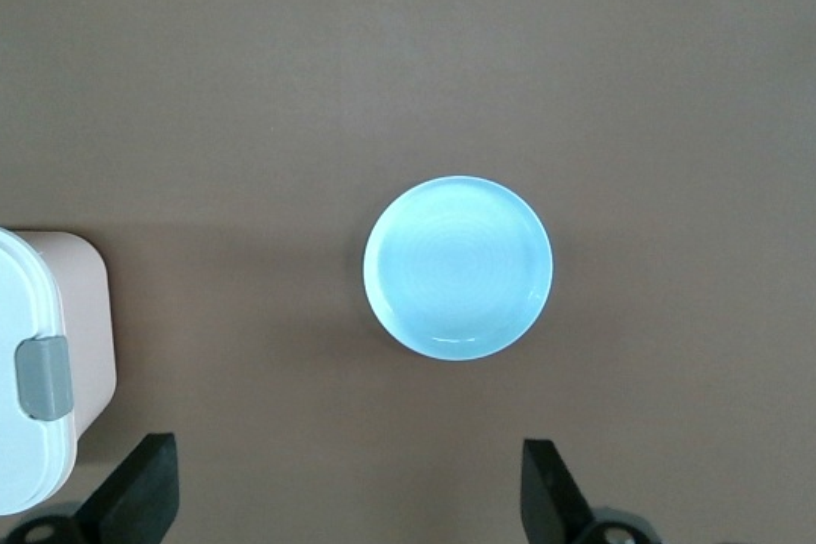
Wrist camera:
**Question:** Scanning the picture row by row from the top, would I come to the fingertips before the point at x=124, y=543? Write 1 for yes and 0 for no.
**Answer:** 1

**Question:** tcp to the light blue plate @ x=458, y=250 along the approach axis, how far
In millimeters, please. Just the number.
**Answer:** 425

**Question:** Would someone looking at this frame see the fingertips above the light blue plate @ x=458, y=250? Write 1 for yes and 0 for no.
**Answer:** 0

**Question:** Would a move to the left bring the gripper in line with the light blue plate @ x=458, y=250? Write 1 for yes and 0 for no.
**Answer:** 0

